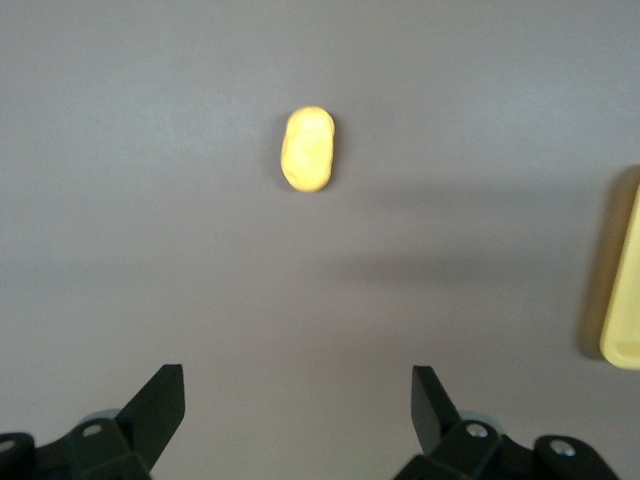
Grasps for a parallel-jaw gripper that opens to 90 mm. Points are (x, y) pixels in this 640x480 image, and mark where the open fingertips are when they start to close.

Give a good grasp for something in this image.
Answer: [[273, 149], [342, 152]]

